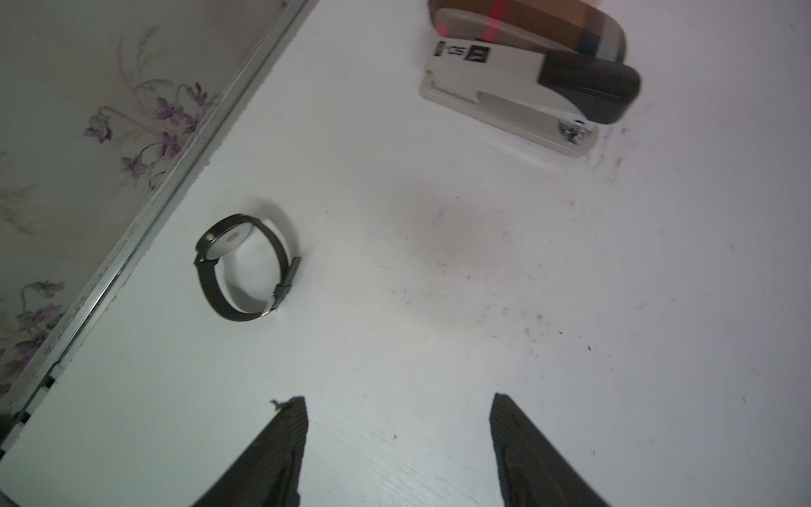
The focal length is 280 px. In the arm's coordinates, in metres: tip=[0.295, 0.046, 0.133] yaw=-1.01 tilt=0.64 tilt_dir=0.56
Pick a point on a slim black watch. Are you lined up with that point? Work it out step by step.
Slim black watch: at (245, 267)
Going straight down, the gripper lands at: (400, 349)
Offset right in the image ~ -0.121 m
Offset up in the image ~ 0.059 m
Image right, in the arm's axes = (cos(yaw), sin(yaw)) = (cos(-1.01), sin(-1.01)) = (0.532, -0.847)
Image up, in the arm's axes = (-sin(yaw), cos(yaw)) = (0.847, 0.532)
Move = offset right * image right + offset up * image up = -0.121 * (0.532, -0.847) + 0.059 * (0.847, 0.532) = (-0.014, 0.134) m
Target = tip + move = (0.295, 0.046) + (-0.014, 0.134) = (0.281, 0.180) m
Distance to move = sqrt((-0.014)**2 + 0.134**2) = 0.135 m
Lined up (within 0.02 m)? 0.135 >= 0.02, so no
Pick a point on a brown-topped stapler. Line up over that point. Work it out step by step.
Brown-topped stapler: at (526, 79)
Going straight down, the gripper lands at: (400, 349)
Offset right in the image ~ 0.089 m
Offset up in the image ~ 0.176 m
Image right, in the arm's axes = (cos(yaw), sin(yaw)) = (cos(-1.01), sin(-1.01)) = (0.532, -0.847)
Image up, in the arm's axes = (-sin(yaw), cos(yaw)) = (0.847, 0.532)
Move = offset right * image right + offset up * image up = 0.089 * (0.532, -0.847) + 0.176 * (0.847, 0.532) = (0.196, 0.018) m
Target = tip + move = (0.295, 0.046) + (0.196, 0.018) = (0.491, 0.064) m
Distance to move = sqrt(0.196**2 + 0.018**2) = 0.197 m
Lined up to begin with (within 0.02 m)? 0.197 >= 0.02, so no
